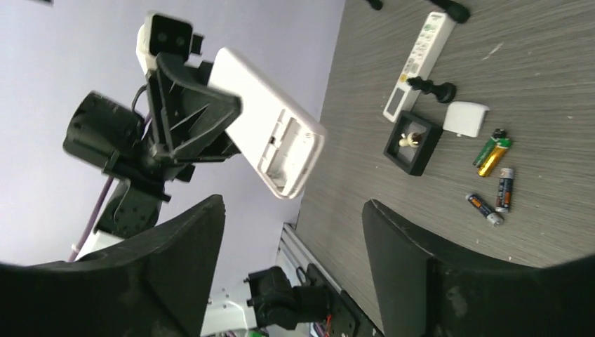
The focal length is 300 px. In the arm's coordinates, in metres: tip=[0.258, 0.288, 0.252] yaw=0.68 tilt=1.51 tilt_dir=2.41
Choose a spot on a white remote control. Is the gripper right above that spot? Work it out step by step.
White remote control: pixel (438, 24)
Going straight down, the gripper lands at: (584, 251)
Offset right in the image ≈ -0.028 m
Offset up in the image ≈ 0.286 m
Image right, in the arm's axes = (cos(yaw), sin(yaw)) = (cos(0.68), sin(0.68)) = (0.778, 0.629)
Image up, in the arm's axes = (-sin(yaw), cos(yaw)) = (-0.629, 0.778)
Move = offset right * image right + offset up * image up = -0.028 * (0.778, 0.629) + 0.286 * (-0.629, 0.778) = (-0.202, 0.205) m
Target = tip + move = (0.258, 0.288) + (-0.202, 0.205) = (0.056, 0.493) m
Distance to move = sqrt((-0.202)^2 + 0.205^2) = 0.288 m
Lined up (within 0.02 m)? 0.288 >= 0.02, so no
